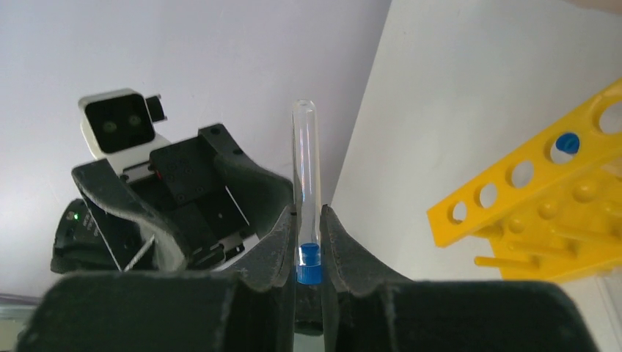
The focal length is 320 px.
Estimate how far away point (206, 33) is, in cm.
63.9
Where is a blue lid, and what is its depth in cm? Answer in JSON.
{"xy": [566, 143], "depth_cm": 20.1}
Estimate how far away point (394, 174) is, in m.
0.532
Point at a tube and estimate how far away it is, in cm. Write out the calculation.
Pixel: (307, 199)
Endpoints: (303, 99), (310, 283)
Apparent size = √((310 − 303)² + (283 − 99)²) = 184 px
Physical size ≈ 7.8 cm
Distance from the camera = focal length × physical size / apparent size = 320 × 7.8 / 184 = 13.6 cm
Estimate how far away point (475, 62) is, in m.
0.409
